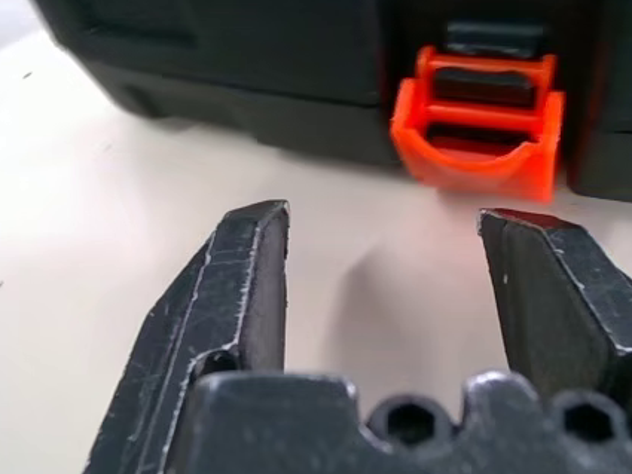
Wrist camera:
What's the length of the vector from the small orange latch at (475, 130) to the point at (376, 238) in metres? Roughly is fine.
Answer:
0.03 m
Please report the distance between the lens and the small orange latch at (475, 130).
Options: 0.11 m | 0.24 m | 0.36 m | 0.16 m
Answer:
0.11 m
between the point at (376, 348) and the point at (192, 287) which is further from camera
Options: the point at (192, 287) | the point at (376, 348)
Answer:
the point at (376, 348)
